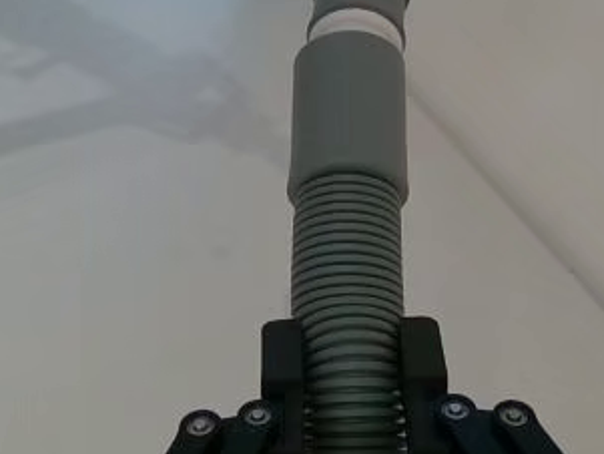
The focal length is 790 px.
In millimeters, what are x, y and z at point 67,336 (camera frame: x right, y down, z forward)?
(-104, 49, 352)

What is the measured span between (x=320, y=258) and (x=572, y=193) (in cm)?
35.9

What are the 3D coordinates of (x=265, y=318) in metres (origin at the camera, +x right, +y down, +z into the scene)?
(-0.018, 0.045, 0.387)

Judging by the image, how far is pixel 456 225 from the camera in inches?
19.07

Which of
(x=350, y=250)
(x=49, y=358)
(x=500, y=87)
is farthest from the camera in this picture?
(x=500, y=87)

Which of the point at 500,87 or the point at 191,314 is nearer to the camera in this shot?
the point at 191,314

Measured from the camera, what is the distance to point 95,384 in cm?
33.5

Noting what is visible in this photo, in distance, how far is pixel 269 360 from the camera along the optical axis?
0.506ft

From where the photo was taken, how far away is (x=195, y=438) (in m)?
0.143

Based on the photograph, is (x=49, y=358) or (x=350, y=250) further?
(x=49, y=358)

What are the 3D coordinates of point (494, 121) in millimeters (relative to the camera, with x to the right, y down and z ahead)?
(133, -73, 545)

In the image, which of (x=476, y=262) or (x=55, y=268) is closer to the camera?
(x=55, y=268)

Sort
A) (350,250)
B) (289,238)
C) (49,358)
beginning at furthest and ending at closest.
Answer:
(289,238), (49,358), (350,250)

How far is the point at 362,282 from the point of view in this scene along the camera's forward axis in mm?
162

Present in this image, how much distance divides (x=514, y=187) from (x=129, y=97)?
26.1 centimetres

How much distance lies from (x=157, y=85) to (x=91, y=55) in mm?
53

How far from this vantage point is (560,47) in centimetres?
48.0

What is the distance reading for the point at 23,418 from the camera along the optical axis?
0.315 meters

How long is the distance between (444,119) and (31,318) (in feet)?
1.142

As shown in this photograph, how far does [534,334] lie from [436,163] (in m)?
0.158

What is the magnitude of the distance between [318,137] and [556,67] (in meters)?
0.356

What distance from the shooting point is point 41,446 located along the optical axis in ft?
1.006

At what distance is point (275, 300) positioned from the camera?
398 millimetres
